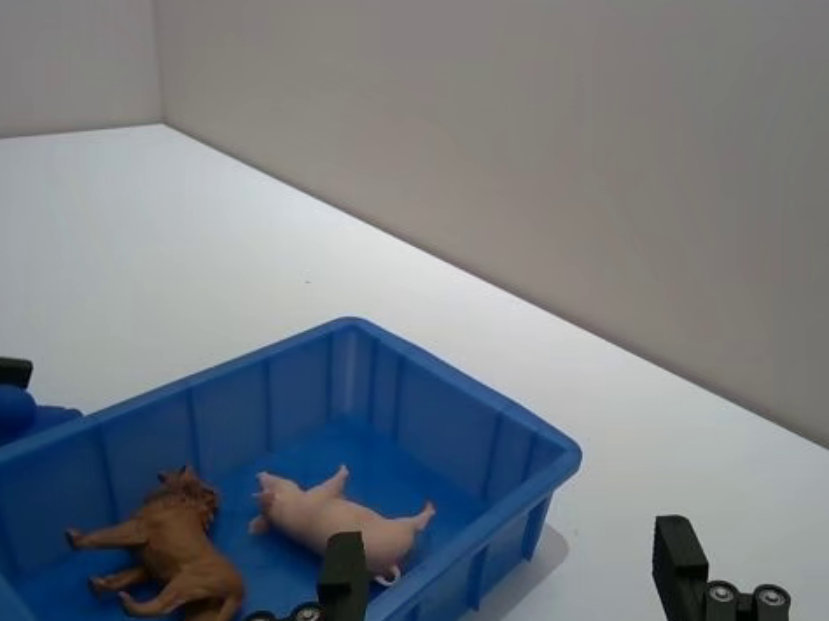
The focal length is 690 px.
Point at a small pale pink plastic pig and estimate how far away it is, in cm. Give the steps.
Position in the image: (312, 515)
Edge pixels: (261, 485), (411, 544)
Size in pixels = sqrt((411 - 261)^2 + (544 - 485)^2) = 161 px
Real size ≈ 8.4 cm
Distance from the camera = focal length * real size / size in pixels = 690 * 8.4 / 161 = 36.0 cm
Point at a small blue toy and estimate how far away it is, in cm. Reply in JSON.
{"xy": [6, 411], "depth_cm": 34.9}
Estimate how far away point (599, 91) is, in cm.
54.8
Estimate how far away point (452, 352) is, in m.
0.538
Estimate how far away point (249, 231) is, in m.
0.636
